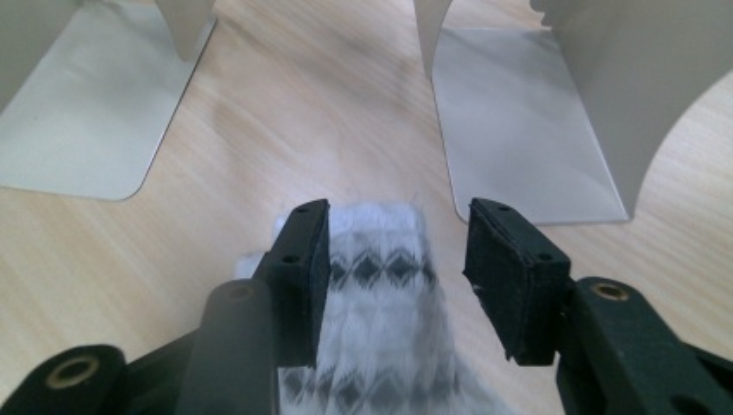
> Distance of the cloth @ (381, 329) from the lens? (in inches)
about 6.0 in
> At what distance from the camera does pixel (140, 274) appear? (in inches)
about 6.3 in
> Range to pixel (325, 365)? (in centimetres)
about 14.3 cm
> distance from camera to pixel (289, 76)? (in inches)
about 8.4 in
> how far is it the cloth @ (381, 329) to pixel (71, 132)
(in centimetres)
about 18.3 cm
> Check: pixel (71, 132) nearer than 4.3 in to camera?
no
